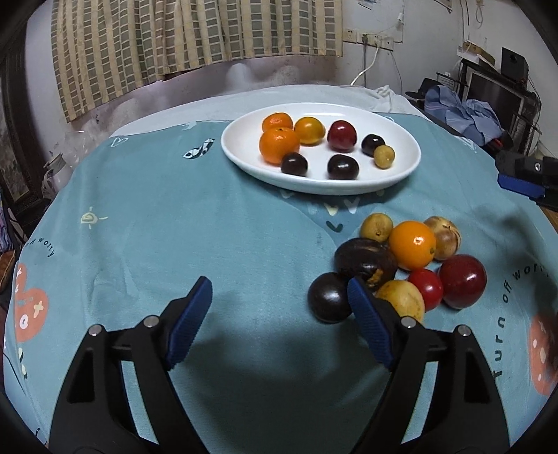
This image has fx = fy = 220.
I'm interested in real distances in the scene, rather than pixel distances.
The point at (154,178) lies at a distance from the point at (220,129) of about 0.146 metres.
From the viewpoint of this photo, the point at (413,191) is 0.204 metres away.
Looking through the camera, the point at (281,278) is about 0.147 metres away.
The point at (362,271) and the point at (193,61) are 0.917 metres apart.
